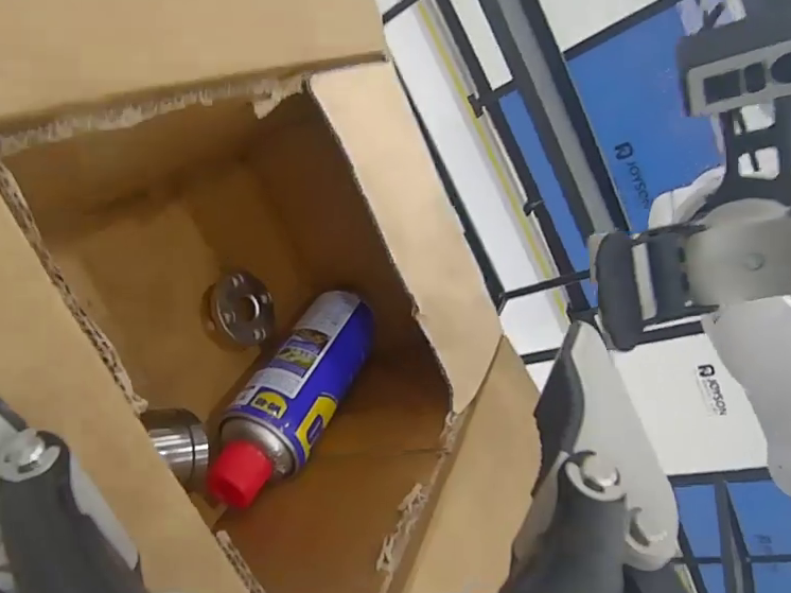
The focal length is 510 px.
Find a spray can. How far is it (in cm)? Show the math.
Pixel: (283, 410)
Edge pixels: (255, 373), (325, 425)
Size in pixels = √((325 - 255)² + (425 - 373)²) = 87 px
Actual size ≈ 6.0 cm
Depth = focal length · actual size / size in pixels = 510 · 6.0 / 87 = 35.2 cm
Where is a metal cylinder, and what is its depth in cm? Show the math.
Pixel: (179, 440)
Edge pixels: (166, 409), (203, 488)
Size in pixels = √((203 - 166)² + (488 - 409)²) = 87 px
Actual size ≈ 5.1 cm
Depth = focal length · actual size / size in pixels = 510 · 5.1 / 87 = 29.9 cm
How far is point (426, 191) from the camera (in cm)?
36.4
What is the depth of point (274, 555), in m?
0.284
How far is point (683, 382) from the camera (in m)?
3.028
